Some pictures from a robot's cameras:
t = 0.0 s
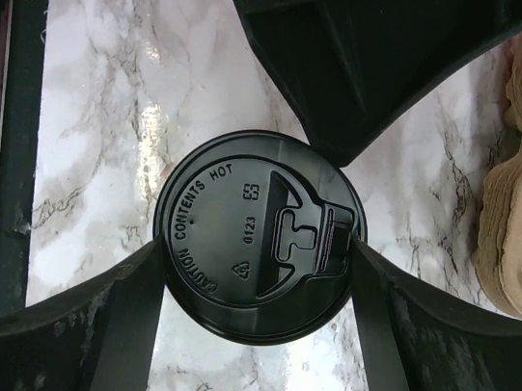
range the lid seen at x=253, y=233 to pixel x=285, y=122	5.7 inches.
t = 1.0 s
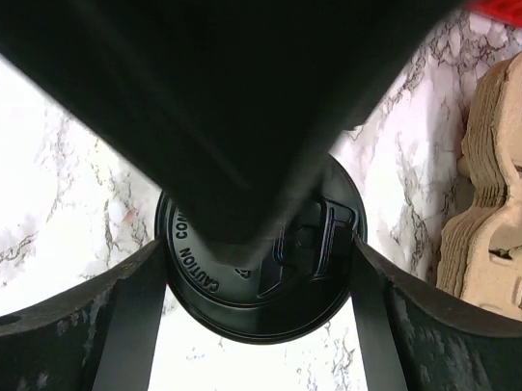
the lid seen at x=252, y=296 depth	5.7 inches.
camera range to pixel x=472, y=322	2.7 inches.
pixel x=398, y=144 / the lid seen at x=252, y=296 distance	7.9 inches.
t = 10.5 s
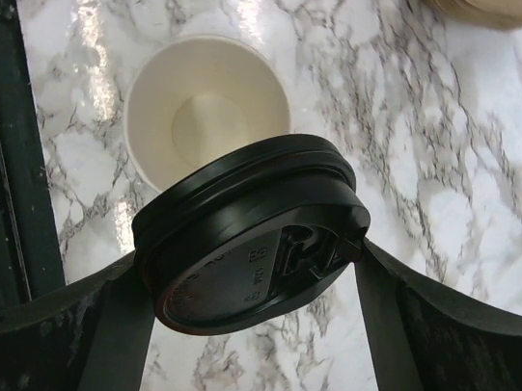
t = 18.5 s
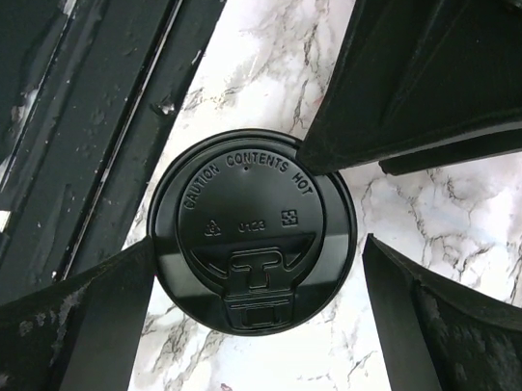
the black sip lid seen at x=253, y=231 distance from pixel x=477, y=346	3.7 inches.
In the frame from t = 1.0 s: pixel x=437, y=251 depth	11.5 inches.
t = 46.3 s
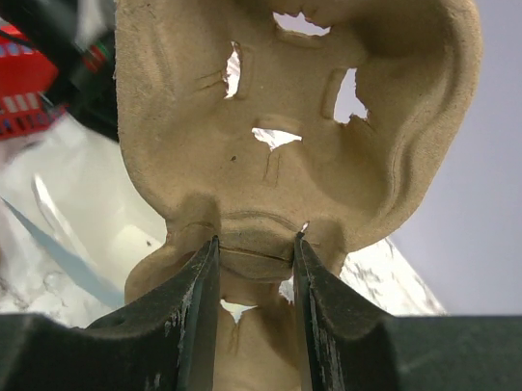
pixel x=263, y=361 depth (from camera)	7.6 inches.
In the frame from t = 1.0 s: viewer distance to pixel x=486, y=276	10.4 inches.
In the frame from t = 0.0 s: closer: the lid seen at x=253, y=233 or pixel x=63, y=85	The lid seen at x=253, y=233.
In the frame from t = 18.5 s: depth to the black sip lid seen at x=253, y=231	5.9 inches.
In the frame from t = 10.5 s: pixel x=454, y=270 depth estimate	13.6 inches.
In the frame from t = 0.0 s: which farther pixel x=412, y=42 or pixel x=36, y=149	Pixel x=36, y=149.
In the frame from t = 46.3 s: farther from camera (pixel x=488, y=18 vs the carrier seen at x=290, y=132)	Pixel x=488, y=18.
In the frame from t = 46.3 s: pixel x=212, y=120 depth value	5.9 inches.
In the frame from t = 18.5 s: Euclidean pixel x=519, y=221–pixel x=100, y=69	12.8 inches.
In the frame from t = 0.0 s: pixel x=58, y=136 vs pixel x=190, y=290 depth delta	4.9 inches.
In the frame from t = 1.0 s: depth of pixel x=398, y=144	11.5 inches.
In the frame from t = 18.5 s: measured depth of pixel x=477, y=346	2.6 inches.
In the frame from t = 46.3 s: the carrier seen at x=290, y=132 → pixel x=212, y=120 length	1.3 inches.
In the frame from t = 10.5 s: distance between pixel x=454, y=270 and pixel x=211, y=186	12.7 inches.
